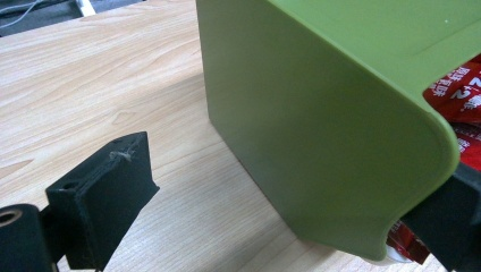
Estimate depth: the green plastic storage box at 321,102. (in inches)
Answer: 3
